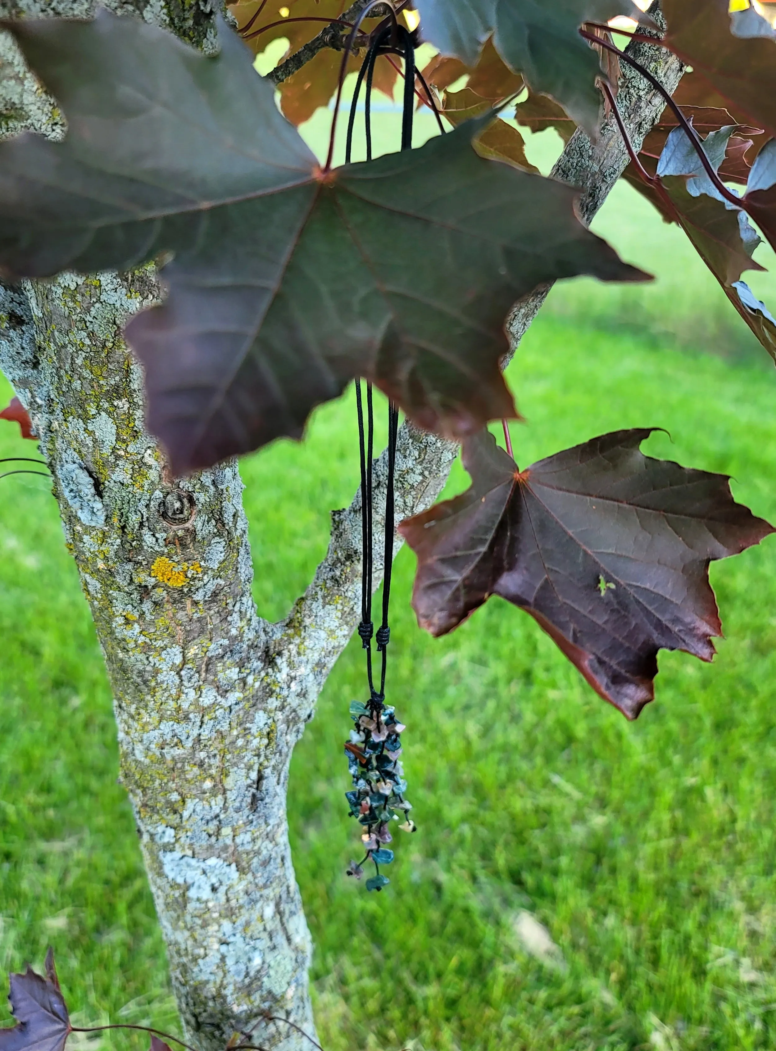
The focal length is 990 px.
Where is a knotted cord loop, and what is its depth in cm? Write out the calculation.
Pixel: (376, 714)
Edges: (376, 884), (383, 33)
Size in pixels = sqrt((383 - 376)**2 + (884 - 33)**2) = 851 px
Real size ~ 35.0 cm
Depth = focal length * real size / size in pixels = 990 * 35.0 / 851 = 40.7 cm
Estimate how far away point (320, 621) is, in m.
0.439
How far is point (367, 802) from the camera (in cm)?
41.5
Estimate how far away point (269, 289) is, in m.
0.231
